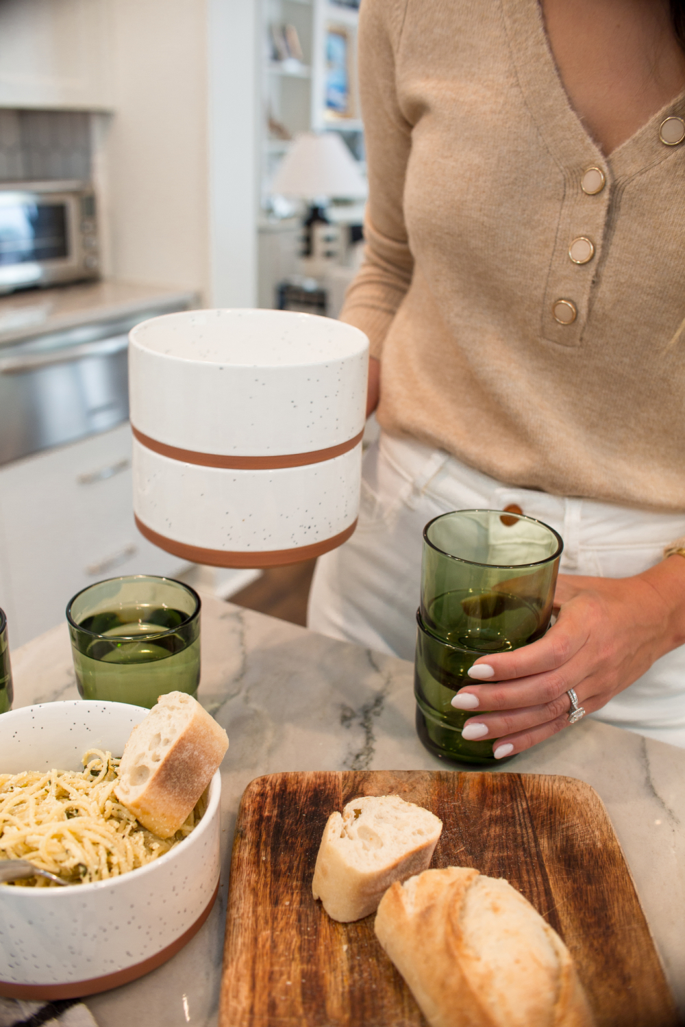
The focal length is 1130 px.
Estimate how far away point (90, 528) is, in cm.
218.1
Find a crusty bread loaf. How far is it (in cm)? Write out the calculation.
Location: (170, 762)
Opposite edges: (145, 826), (193, 698)
Span in the image = √((193 − 145)² + (826 − 698)²) = 137 px
Actual span ≈ 8.8 cm
Depth = focal length × actual span ÷ span in the image = 1130 × 8.8 ÷ 137 = 72.6 cm
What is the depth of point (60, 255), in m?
2.284
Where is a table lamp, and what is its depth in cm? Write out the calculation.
Location: (318, 180)
Opposite edges: (309, 258), (324, 133)
Span in the image = √((324 − 309)² + (258 − 133)²) = 126 px
Actual span ≈ 40.7 cm
Depth = focal length × actual span ÷ span in the image = 1130 × 40.7 ÷ 126 = 365.0 cm
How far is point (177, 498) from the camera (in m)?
0.811
